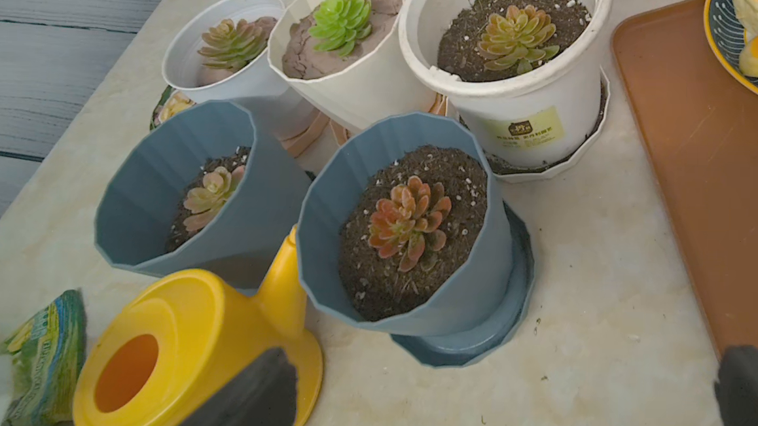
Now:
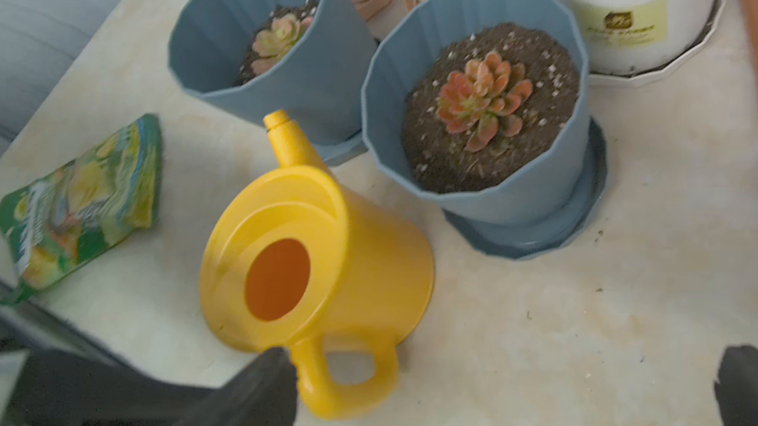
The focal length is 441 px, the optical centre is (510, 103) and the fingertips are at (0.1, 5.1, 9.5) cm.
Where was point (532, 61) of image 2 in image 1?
[450, 177]
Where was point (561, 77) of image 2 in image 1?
[476, 188]
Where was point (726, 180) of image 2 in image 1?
[637, 249]
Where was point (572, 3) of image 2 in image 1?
[478, 121]
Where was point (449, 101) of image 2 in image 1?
[379, 228]
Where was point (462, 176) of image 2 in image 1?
[398, 296]
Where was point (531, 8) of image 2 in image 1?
[443, 132]
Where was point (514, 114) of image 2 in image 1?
[439, 229]
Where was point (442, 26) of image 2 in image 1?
[366, 159]
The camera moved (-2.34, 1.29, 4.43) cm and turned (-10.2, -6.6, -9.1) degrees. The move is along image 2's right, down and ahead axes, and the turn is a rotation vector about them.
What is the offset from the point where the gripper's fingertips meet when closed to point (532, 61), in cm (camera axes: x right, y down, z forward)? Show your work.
Same point in image 1: (450, 177)
Lens distortion: small
Without the rotation = (450, 177) rotated by (10.2, 6.6, 9.1) degrees = (497, 92)
Disparity in x = 497 - 532 = -35 px
Pixels from centre = 497 - 510 = -13 px
Depth = (focal length · move right - pixels from centre · move ahead) / disparity = (441 · (-2.34) - (-13) · 4.43) / (-35) = (-1031.94 - (-57.59)) / (-35) = -974.35 / (-35) = 27.8 cm
Right of the camera ≈ 1.4 cm
Down from the camera ≈ -2.4 cm
From the fingertips = (right, down, depth) - fingertips = (1.4, -2.4, 27.8) - (0.1, 5.1, 9.5) = (1.3, -7.5, 18.3) cm
If I closed now, would that point be between the fingertips? no
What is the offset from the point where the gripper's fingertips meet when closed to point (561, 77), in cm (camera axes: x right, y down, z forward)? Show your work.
Same point in image 1: (476, 188)
Lens distortion: small
Without the rotation = (476, 188) rotated by (10.2, 6.6, 9.1) degrees = (520, 106)
Disparity in x = 520 - 561 = -41 px
Pixels from centre = 520 - 510 = 10 px
Depth = (focal length · move right - pixels from centre · move ahead) / disparity = (441 · (-2.34) - 10 · 4.43) / (-41) = (-1031.94 - 44.3) / (-41) = -1076.24 / (-41) = 26.2 cm
Right of the camera = (x - centre x) · depth / focal length = (561 - 510) · 26.2 / 441 = 3.0 cm
Down from the camera = (y - centre y) · depth / focal length = (77 - 103) · 26.2 / 441 = -1.5 cm
From the fingertips = (right, down, depth) - fingertips = (3.0, -1.5, 26.2) - (0.1, 5.1, 9.5) = (2.9, -6.6, 16.7) cm
If I closed now, would that point be between the fingertips? no
